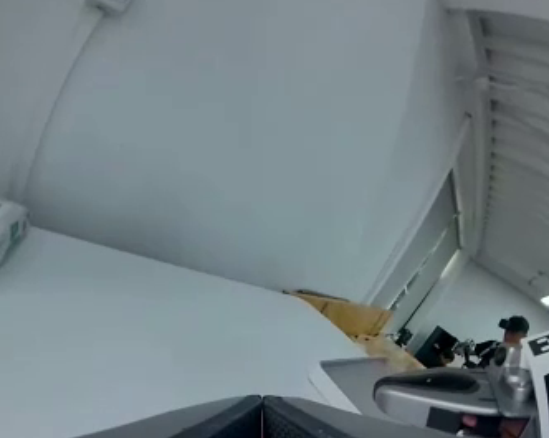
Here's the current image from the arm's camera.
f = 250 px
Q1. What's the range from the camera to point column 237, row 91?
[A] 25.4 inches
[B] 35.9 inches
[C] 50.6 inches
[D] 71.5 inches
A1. A

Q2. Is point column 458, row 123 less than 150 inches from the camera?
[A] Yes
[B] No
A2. A

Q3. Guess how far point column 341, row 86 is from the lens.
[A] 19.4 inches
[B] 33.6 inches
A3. B

